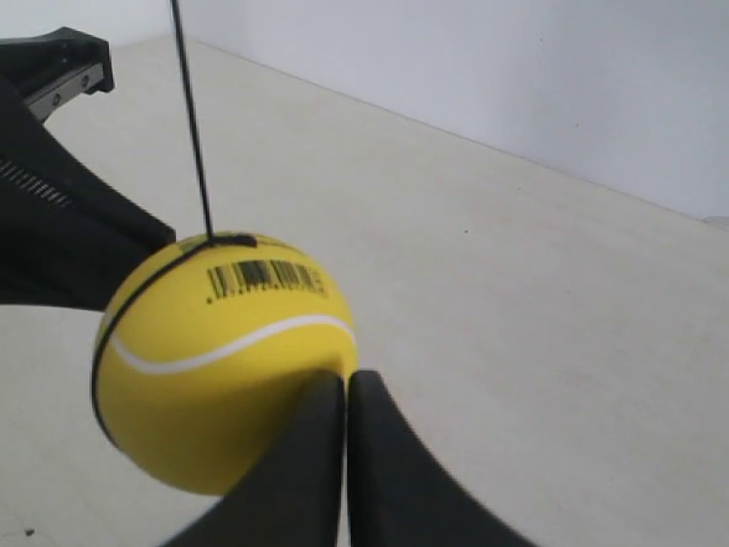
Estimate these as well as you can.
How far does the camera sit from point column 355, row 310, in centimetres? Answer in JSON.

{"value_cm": 42.9}

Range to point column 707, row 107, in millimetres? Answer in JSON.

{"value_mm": 459}

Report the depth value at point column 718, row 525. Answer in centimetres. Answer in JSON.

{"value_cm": 29.7}

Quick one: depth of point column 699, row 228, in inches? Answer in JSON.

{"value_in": 19.6}

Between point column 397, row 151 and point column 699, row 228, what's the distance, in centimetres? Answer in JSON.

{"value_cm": 28.3}

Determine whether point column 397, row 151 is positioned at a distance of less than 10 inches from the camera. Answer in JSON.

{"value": false}

